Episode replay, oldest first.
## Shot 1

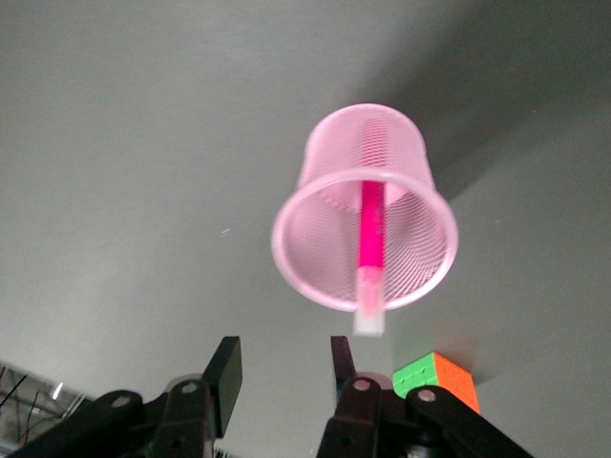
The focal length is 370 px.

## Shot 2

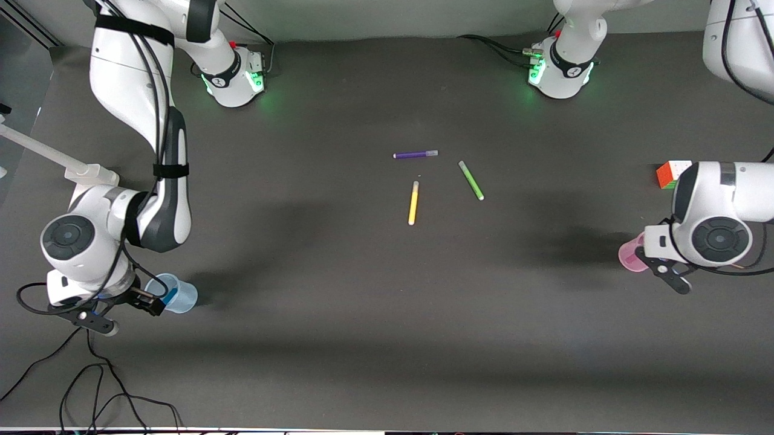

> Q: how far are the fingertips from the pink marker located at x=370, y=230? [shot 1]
9.3 cm
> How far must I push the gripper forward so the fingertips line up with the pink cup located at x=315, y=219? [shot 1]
7.9 cm
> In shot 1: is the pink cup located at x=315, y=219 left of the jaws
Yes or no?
no
